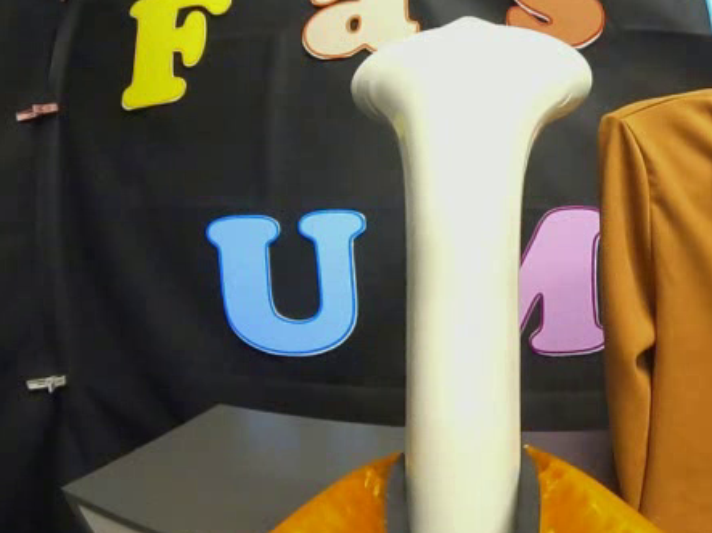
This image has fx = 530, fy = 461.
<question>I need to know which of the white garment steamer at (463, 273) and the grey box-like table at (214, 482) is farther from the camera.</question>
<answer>The grey box-like table.</answer>
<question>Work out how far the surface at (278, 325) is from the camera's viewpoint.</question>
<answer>1.071 metres.</answer>
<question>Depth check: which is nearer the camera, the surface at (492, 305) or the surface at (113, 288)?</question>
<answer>The surface at (492, 305).</answer>
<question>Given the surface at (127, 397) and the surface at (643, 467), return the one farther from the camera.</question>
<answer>The surface at (127, 397).</answer>
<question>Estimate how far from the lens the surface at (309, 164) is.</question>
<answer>1.026 metres.</answer>
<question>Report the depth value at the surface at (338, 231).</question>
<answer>1.028 metres.</answer>
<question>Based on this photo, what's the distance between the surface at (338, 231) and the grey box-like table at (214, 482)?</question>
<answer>0.627 metres.</answer>
